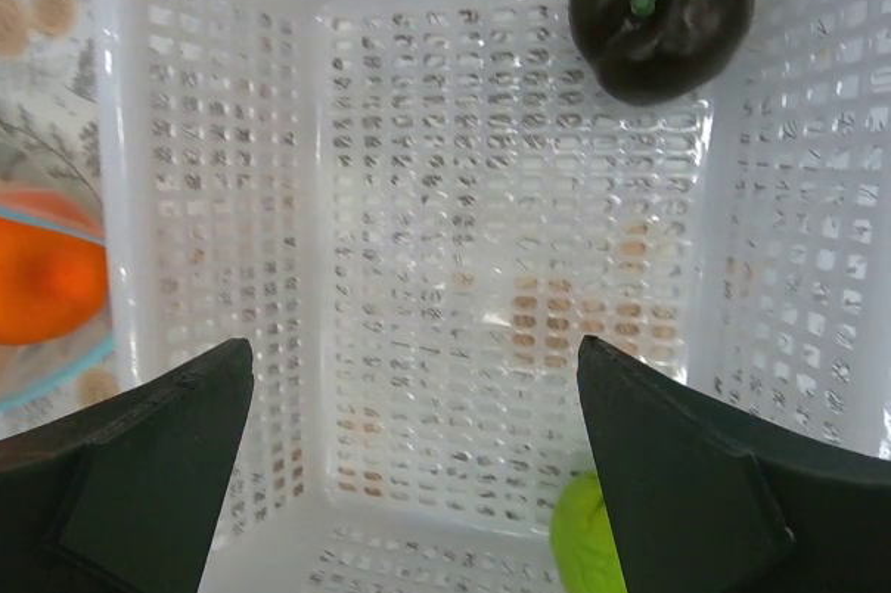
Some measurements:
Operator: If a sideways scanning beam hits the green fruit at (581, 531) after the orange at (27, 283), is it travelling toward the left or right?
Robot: right
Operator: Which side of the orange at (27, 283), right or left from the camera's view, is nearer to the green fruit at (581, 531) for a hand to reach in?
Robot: right
